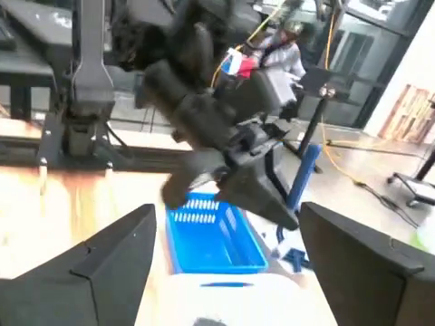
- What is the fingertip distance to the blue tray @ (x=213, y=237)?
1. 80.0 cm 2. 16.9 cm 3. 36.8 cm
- 3
